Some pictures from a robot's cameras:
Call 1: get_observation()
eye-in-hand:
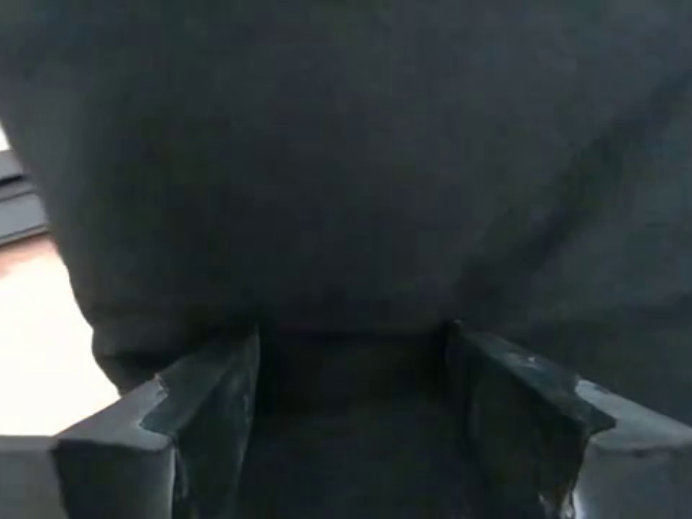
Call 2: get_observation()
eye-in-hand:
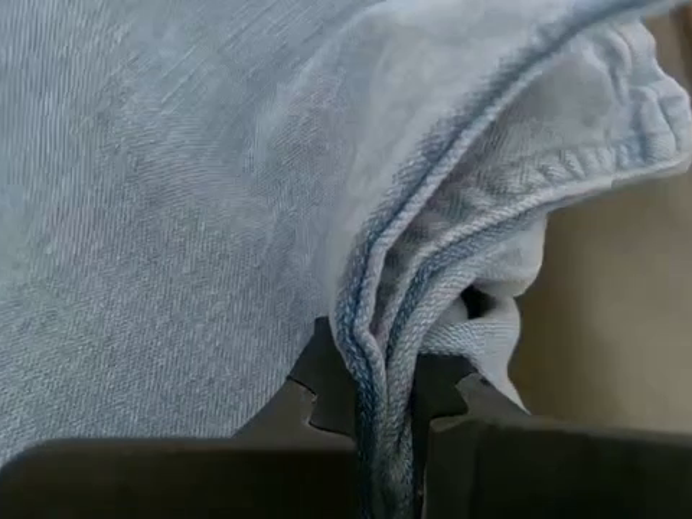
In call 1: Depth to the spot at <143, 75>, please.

7.6 centimetres

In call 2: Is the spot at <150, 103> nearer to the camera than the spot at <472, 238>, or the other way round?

The spot at <472, 238>

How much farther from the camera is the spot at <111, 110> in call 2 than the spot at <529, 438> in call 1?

8.4 centimetres

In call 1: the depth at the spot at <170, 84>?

7.8 centimetres

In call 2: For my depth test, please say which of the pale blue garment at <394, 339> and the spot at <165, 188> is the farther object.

The spot at <165, 188>

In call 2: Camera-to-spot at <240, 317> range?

14.7 centimetres

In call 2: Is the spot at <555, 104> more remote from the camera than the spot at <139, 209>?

No

